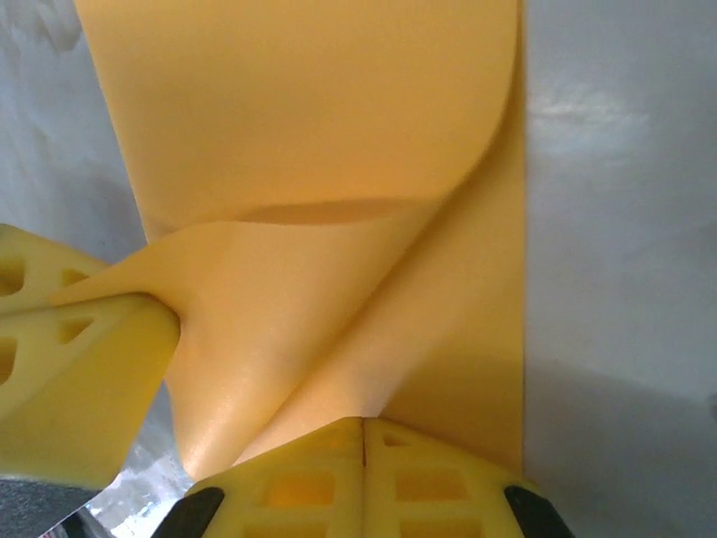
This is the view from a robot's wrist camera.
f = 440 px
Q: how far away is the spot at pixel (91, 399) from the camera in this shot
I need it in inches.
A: 3.1 inches
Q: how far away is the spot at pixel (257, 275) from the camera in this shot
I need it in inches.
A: 3.3 inches
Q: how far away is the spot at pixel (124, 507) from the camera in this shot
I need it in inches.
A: 9.1 inches
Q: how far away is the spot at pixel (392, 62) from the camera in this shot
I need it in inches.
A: 2.5 inches
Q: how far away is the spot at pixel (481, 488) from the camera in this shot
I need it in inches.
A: 2.5 inches
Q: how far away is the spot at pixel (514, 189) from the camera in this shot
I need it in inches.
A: 2.3 inches
